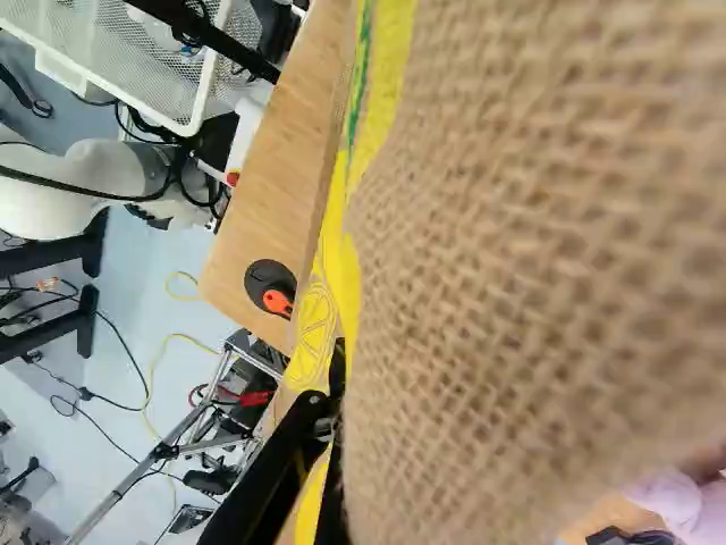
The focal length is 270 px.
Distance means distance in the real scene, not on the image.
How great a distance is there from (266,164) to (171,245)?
119.1 cm

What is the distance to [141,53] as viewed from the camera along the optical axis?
16.47 inches

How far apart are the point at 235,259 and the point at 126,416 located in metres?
2.252

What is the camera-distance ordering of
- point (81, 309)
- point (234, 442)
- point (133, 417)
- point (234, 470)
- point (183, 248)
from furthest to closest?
1. point (133, 417)
2. point (81, 309)
3. point (183, 248)
4. point (234, 470)
5. point (234, 442)

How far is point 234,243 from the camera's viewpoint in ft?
1.353

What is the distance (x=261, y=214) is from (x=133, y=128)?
0.439 meters

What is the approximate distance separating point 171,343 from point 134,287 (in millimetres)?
346

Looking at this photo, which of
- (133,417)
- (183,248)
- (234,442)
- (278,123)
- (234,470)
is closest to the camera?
(278,123)

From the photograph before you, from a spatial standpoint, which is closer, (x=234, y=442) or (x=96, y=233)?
(x=234, y=442)

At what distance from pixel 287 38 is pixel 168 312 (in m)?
1.443

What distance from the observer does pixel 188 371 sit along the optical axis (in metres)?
1.548

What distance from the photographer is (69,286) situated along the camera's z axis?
4.637 feet

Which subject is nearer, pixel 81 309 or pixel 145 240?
pixel 145 240

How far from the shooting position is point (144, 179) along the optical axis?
0.521 m

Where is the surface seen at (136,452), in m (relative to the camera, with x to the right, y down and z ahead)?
(-1.752, 1.261, 1.994)

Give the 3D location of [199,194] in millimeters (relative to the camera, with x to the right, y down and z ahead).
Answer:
(-405, -207, 637)

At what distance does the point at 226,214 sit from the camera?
0.398 metres

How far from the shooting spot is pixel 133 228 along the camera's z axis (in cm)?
126.7

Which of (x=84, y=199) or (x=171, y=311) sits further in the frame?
(x=171, y=311)

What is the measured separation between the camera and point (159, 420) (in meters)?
1.774

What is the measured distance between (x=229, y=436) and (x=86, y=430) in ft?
7.507

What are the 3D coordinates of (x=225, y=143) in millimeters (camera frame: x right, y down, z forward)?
(-300, -285, 555)

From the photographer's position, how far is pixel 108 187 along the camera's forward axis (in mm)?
448
